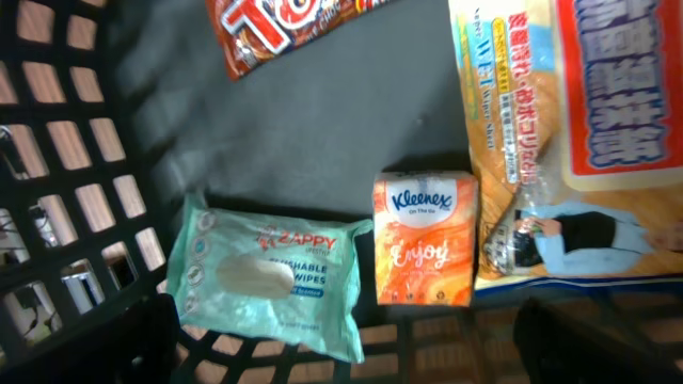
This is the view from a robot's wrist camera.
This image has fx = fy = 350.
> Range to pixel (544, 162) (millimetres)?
166 millimetres
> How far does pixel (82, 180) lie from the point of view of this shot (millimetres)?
185 millimetres
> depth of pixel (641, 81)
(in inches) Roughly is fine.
6 inches
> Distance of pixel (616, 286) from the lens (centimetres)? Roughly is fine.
18 centimetres
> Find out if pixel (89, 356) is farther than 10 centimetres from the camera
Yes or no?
no
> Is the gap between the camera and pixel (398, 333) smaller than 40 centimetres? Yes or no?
yes
